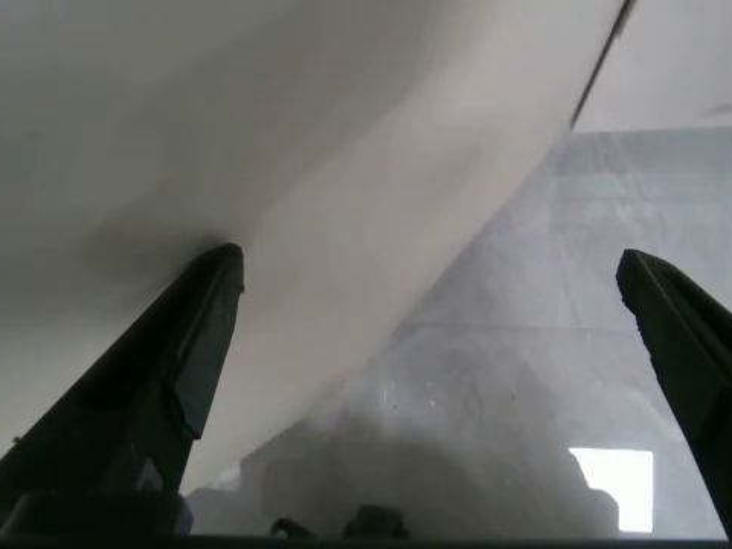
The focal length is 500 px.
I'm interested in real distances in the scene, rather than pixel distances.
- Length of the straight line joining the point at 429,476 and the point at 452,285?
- That's roughly 267 mm.
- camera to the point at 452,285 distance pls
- I'd estimate 681 mm.
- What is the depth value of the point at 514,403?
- Roughly 651 mm from the viewpoint.
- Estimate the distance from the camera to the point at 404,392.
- The point at 404,392 sits about 693 mm away.
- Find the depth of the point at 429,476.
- It's 678 mm away.
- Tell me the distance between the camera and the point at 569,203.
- 638 mm or so.
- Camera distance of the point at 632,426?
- It's roughly 609 mm from the lens.
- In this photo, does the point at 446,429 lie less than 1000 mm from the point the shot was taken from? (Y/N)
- Y.
